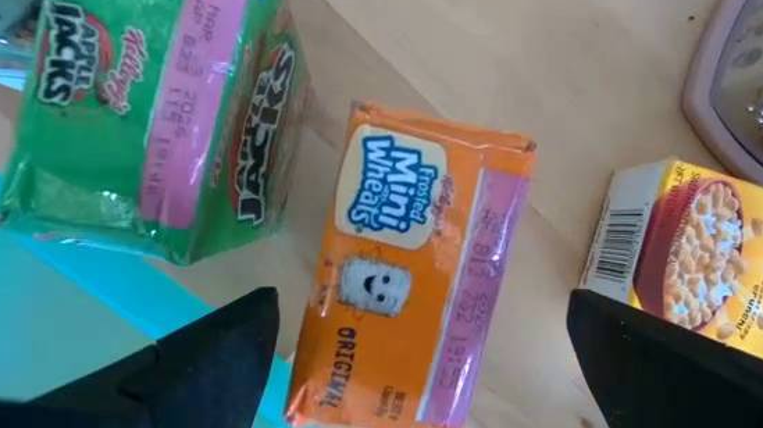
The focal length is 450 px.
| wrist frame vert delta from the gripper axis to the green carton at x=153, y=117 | Up: 4.6 centimeters |
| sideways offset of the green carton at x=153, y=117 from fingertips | Left: 5.5 centimeters |
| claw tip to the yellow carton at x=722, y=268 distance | 14.1 centimeters |
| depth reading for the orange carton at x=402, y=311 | 9.1 centimeters |
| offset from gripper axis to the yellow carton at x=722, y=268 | Right: 12.3 centimeters / down: 2.1 centimeters |
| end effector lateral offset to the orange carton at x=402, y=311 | Left: 0.7 centimeters |
